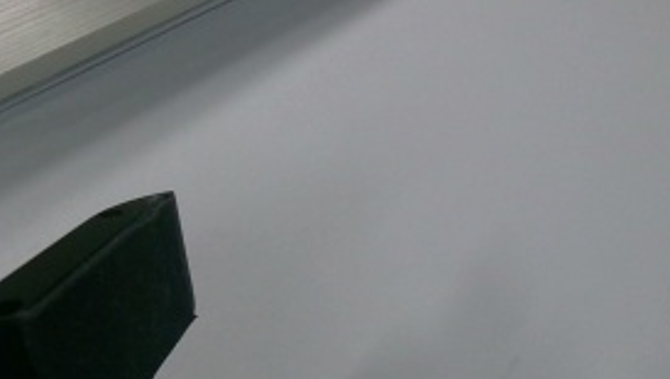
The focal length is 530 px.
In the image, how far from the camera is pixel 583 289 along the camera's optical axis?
16.2cm

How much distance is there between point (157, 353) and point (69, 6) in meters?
0.21

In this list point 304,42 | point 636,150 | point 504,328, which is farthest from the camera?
point 304,42

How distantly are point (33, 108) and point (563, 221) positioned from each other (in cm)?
20.9

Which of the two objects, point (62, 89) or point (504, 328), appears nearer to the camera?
point (504, 328)

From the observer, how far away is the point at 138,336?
0.08 metres

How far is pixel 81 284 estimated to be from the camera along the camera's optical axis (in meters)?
0.07

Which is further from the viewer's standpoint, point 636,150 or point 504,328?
point 636,150

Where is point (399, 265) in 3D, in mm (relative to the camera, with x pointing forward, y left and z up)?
(172, -22, -25)

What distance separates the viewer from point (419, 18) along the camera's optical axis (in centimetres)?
26.1

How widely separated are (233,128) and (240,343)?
0.09 meters

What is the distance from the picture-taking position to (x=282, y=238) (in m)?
0.18

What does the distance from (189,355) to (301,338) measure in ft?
0.11

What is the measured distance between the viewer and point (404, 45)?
0.813 feet

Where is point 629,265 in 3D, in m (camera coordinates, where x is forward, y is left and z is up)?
(0.167, -0.099, -0.025)

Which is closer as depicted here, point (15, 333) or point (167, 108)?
point (15, 333)

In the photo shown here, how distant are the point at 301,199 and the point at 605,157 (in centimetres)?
11.9

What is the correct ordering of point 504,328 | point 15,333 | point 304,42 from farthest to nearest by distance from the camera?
point 304,42
point 504,328
point 15,333

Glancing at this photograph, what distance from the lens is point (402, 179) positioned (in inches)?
7.72

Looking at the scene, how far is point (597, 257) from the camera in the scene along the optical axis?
0.17 meters

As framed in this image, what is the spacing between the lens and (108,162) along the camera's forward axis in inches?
8.18

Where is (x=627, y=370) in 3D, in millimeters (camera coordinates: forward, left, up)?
(144, -86, -53)

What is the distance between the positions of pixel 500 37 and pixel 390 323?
6.19 inches
